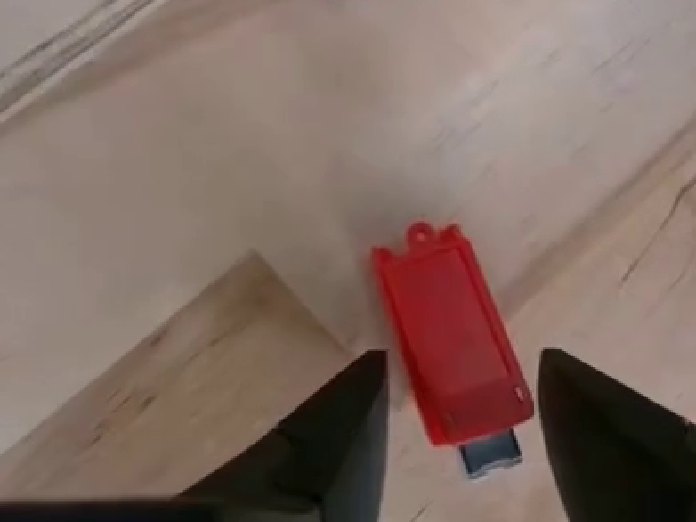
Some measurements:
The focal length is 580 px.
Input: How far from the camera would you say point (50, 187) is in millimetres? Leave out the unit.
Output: 110
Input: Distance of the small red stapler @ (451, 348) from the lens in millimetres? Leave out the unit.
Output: 100
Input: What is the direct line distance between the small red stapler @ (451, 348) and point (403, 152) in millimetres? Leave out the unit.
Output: 40
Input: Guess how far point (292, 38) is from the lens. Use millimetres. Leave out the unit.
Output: 111
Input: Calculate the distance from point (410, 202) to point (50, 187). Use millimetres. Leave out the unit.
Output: 66
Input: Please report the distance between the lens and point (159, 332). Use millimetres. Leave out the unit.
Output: 112
